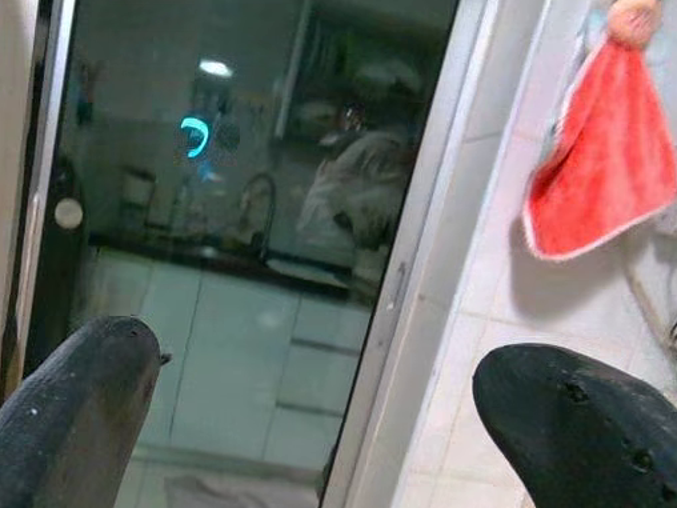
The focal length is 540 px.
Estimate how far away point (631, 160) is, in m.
0.687
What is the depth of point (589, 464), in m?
0.073
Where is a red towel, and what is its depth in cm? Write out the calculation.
Pixel: (607, 142)
Edge pixels: (570, 258), (651, 81)
Apparent span = sqrt((651 - 570)**2 + (258 - 81)**2) = 195 px
Real span ~ 23.9 cm
Distance from the camera = focal length * real span / apparent span = 540 * 23.9 / 195 = 66.2 cm
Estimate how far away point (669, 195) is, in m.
0.682
